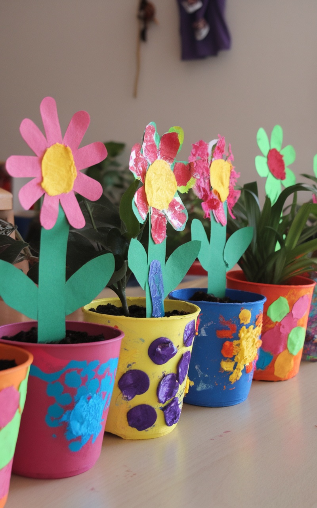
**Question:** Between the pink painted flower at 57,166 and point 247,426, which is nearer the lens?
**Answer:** The pink painted flower at 57,166

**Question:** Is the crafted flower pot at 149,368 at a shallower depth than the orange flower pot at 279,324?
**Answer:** Yes

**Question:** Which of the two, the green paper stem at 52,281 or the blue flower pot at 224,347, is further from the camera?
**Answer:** The blue flower pot

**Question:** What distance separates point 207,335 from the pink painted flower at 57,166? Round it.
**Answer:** Around 26 cm

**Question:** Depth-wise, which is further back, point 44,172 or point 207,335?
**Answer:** Point 207,335

